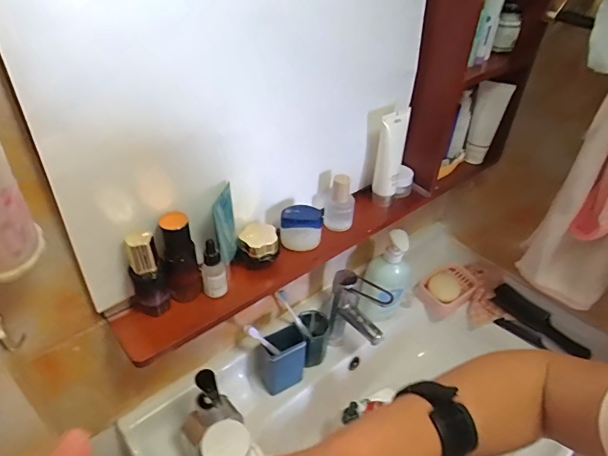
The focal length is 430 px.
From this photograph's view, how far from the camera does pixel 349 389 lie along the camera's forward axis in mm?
851

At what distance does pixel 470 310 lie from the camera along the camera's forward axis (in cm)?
91.7

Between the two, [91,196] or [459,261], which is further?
[459,261]

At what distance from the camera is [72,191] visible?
0.406m

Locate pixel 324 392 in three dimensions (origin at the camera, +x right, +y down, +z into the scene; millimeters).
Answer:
(40, 316, 822)

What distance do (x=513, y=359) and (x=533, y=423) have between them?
5.1 centimetres

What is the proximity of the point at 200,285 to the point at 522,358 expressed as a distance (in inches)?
14.56

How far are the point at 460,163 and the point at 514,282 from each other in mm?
306

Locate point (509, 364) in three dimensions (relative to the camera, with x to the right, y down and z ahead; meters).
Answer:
(0.180, 0.120, 0.375)

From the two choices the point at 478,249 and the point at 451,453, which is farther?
the point at 478,249

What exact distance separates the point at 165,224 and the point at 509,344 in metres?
0.742

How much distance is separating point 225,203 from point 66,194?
6.92 inches

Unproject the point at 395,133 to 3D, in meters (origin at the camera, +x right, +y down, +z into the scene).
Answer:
(0.143, -0.147, 0.669)

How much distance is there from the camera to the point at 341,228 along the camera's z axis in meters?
0.660

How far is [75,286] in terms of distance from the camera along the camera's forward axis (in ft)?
1.593

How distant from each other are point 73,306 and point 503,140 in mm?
798

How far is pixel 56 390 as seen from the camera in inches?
21.09

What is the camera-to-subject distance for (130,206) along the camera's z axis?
0.461m

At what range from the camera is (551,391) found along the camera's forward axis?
1.174 ft

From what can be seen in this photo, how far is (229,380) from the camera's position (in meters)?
0.745

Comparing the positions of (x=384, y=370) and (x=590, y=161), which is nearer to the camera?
(x=590, y=161)

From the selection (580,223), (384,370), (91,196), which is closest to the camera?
(91,196)

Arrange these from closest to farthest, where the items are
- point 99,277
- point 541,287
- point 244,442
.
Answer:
point 99,277
point 244,442
point 541,287
